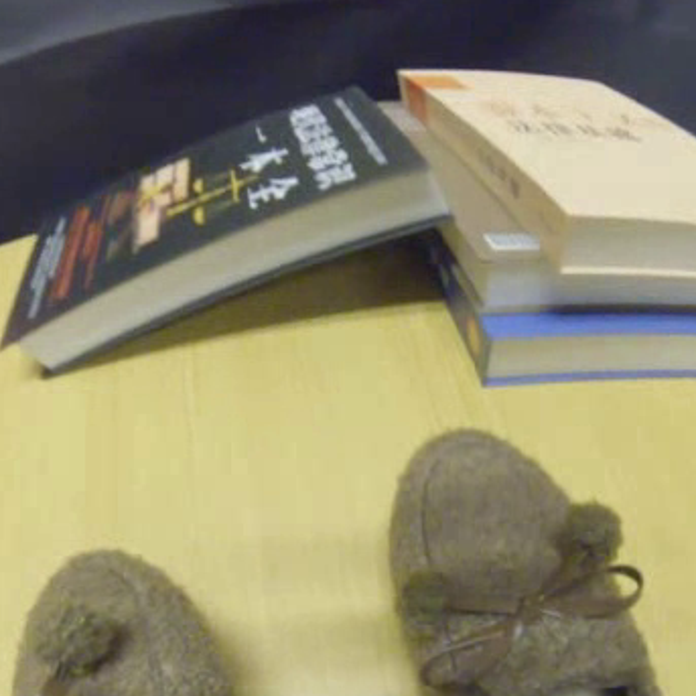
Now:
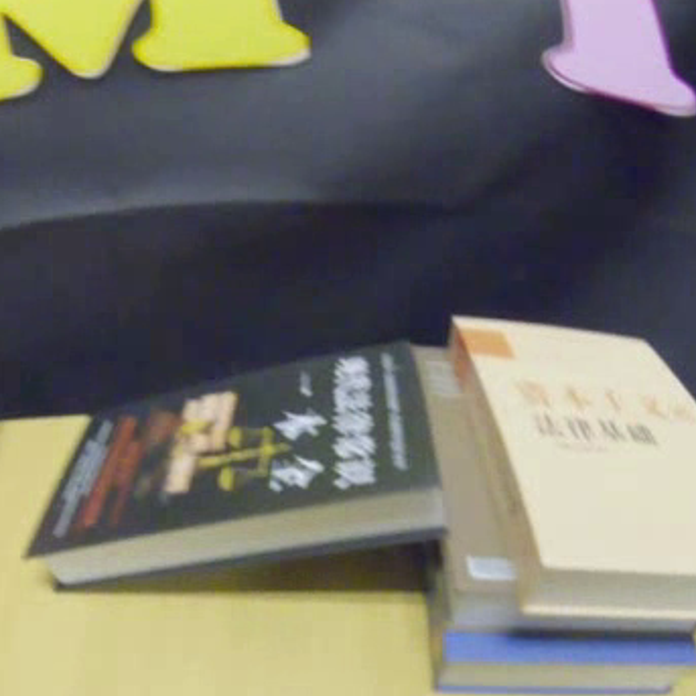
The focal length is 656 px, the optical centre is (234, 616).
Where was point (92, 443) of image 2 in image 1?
[49, 238]
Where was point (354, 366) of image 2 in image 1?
[306, 112]
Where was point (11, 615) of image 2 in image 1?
[0, 417]
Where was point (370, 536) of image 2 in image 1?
[369, 235]
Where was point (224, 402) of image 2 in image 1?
[179, 167]
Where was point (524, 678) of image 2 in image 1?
[578, 360]
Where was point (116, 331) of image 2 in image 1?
[48, 158]
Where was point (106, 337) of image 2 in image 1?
[39, 166]
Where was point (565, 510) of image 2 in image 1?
[570, 178]
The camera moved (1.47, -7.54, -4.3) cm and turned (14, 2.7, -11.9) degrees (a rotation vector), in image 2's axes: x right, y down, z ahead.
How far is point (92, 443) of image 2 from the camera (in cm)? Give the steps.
In image 1: (49, 238)
Lens distortion: too large to triangulate
Depth ≈ 48.2 cm
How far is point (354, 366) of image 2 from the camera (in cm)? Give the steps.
In image 1: (306, 112)
Lens distortion: too large to triangulate
Depth ≈ 41.2 cm
